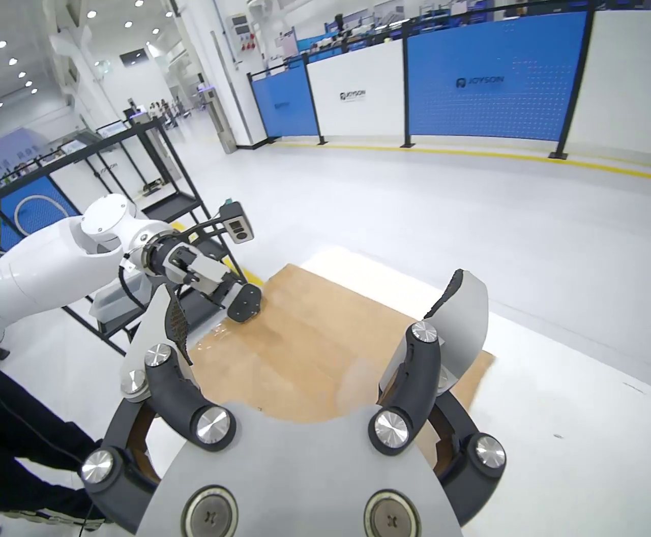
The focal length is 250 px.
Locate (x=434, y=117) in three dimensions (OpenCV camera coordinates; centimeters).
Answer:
(131.6, -153.7, 250.3)

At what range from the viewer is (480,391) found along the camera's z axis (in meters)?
0.348

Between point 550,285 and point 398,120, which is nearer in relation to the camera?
point 550,285

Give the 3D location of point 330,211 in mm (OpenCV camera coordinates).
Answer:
(168, -450, 2204)

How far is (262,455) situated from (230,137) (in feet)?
17.242

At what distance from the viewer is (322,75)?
3128 mm

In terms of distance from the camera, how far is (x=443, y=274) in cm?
139.0

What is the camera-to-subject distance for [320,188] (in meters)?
2.596

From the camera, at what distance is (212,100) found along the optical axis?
4151mm

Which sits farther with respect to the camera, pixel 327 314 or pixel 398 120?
pixel 398 120

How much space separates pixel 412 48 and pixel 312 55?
4.553ft

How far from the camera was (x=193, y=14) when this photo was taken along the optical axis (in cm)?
329.5

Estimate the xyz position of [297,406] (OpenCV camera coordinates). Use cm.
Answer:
(-1.4, 15.2, 25.5)

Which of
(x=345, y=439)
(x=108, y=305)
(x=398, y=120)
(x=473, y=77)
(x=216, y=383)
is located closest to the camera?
(x=345, y=439)

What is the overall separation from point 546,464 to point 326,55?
4.091 metres

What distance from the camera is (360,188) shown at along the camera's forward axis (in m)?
2.407

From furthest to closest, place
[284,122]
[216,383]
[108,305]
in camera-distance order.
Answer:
[284,122] > [108,305] > [216,383]

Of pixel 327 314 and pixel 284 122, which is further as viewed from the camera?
pixel 284 122

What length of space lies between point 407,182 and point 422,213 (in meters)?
0.542

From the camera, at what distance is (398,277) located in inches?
21.71

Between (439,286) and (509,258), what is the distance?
465 mm

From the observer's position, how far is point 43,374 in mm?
1525

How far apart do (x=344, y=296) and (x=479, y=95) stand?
9.282 feet
